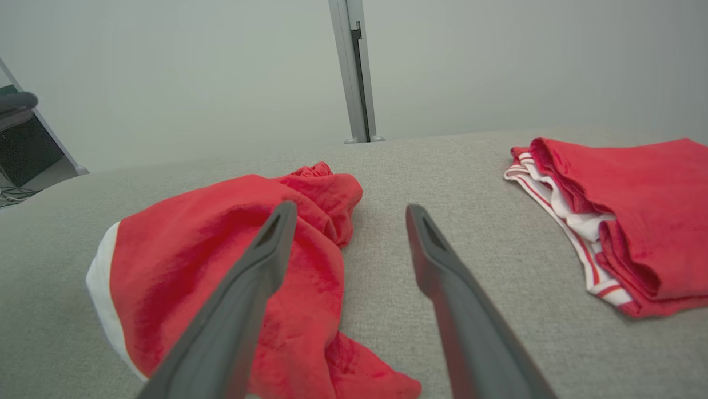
Operator: Which lies at the greater depth: the surface at (x=270, y=79) or the surface at (x=519, y=166)?
Robot: surface at (x=270, y=79)
Operator: camera to the surface at (x=108, y=136) distance pls
Report lengths in centimeters. A rough figure will do. Number only.
Robot: 84
Operator: How far is the surface at (x=94, y=74) from where the picture was taken in centimeters? A rough figure will do. Number only.
Robot: 72
